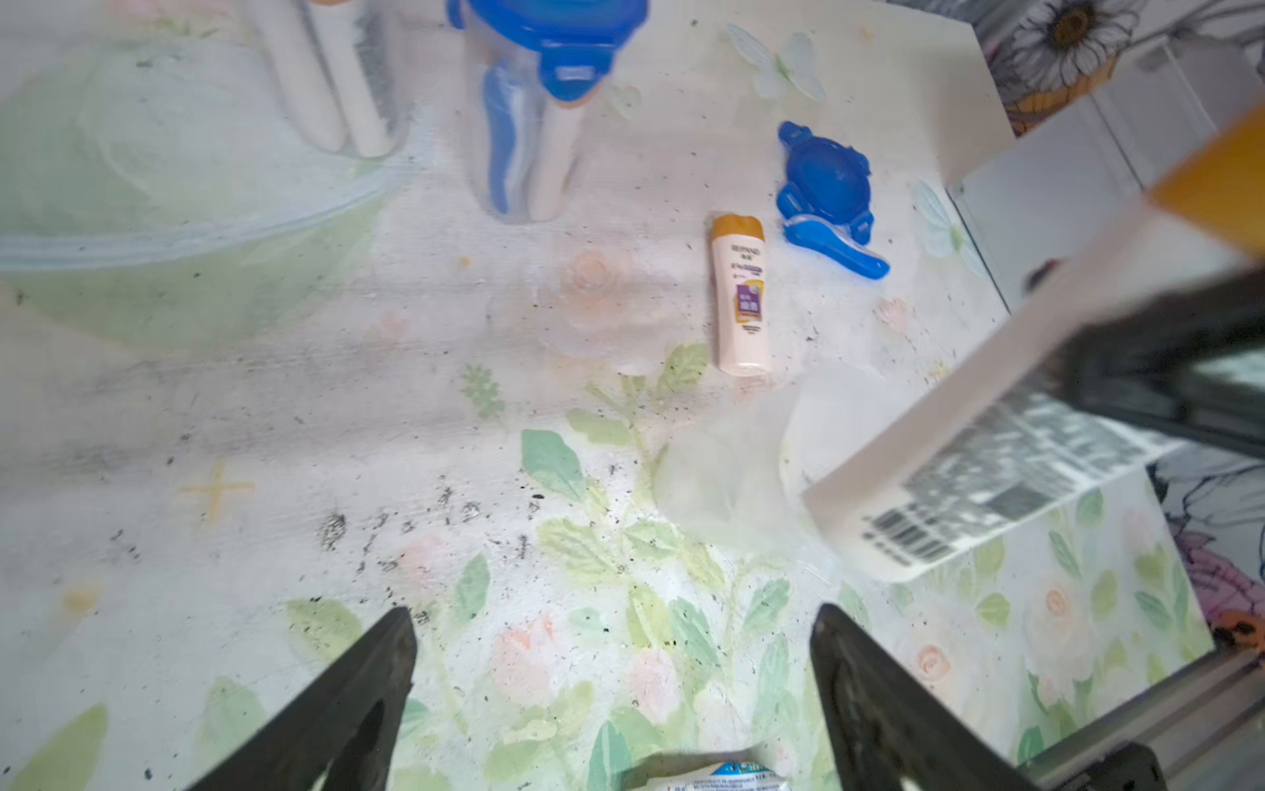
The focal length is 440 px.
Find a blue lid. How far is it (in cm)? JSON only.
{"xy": [577, 31], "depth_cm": 18.4}
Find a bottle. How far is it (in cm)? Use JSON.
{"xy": [740, 254], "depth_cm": 34.0}
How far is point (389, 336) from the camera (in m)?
0.271
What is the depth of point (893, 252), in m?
0.427
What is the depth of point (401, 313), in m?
0.276
